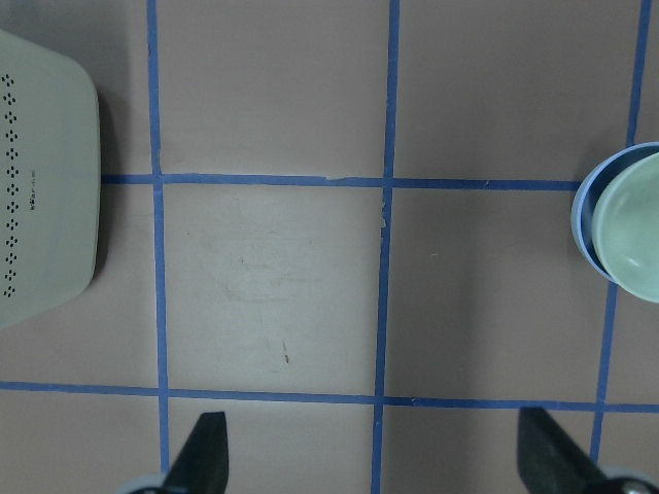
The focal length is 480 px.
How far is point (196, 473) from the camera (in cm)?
11.4
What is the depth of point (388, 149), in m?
0.49
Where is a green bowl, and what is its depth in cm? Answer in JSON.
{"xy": [625, 216], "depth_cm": 48.1}
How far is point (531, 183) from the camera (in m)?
0.49
